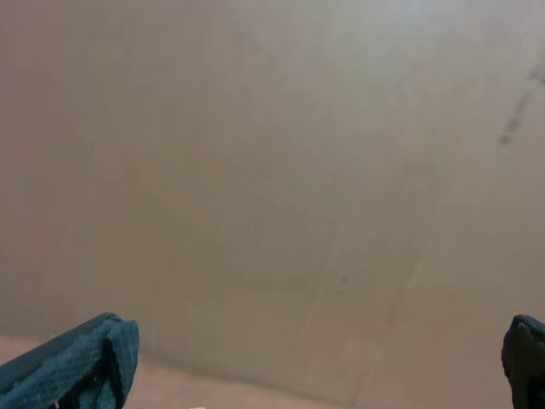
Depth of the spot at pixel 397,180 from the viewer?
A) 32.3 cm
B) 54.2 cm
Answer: B) 54.2 cm
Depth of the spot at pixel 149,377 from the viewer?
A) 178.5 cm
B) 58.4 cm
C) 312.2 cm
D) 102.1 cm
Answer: B) 58.4 cm
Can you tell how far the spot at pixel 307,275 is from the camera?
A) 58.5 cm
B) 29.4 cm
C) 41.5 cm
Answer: A) 58.5 cm
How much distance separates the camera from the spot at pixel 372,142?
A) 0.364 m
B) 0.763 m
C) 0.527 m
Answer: C) 0.527 m
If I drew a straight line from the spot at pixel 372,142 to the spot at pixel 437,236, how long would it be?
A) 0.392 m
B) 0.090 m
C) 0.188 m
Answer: C) 0.188 m
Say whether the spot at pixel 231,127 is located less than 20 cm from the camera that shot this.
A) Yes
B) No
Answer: B) No
